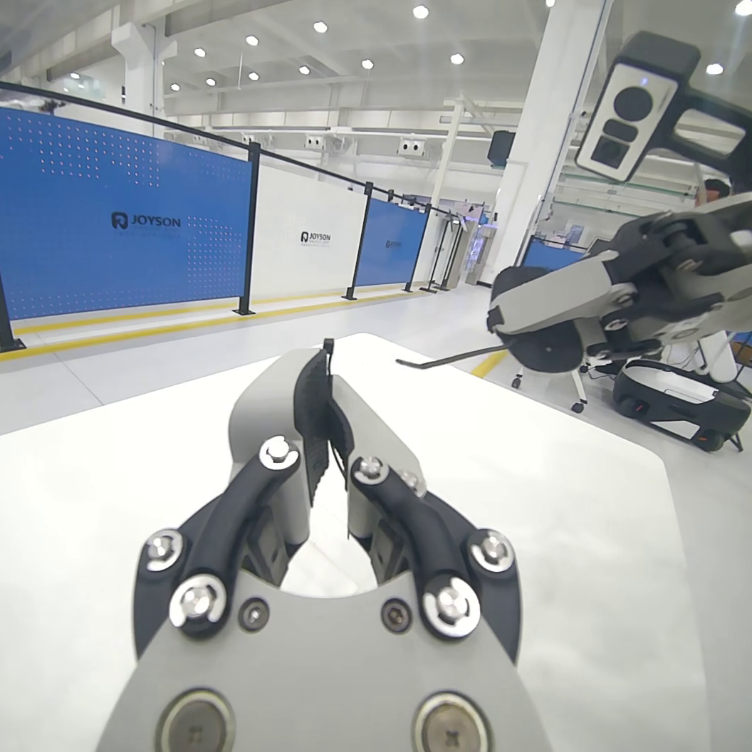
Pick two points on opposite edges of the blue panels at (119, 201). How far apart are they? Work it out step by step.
Real size ~ 90.6 cm
Edge pixels: (112, 128), (130, 307)
Size in pixels = sqrt((130 - 112)**2 + (307 - 128)**2) = 180 px
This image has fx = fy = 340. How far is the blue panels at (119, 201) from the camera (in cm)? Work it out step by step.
Depth = focal length * real size / size in pixels = 340 * 90.6 / 180 = 171.1 cm
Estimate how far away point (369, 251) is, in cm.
360.6
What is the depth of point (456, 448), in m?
0.447
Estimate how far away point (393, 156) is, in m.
5.332
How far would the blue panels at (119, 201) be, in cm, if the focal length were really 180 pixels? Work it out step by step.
Depth = focal length * real size / size in pixels = 180 * 90.6 / 180 = 90.6 cm
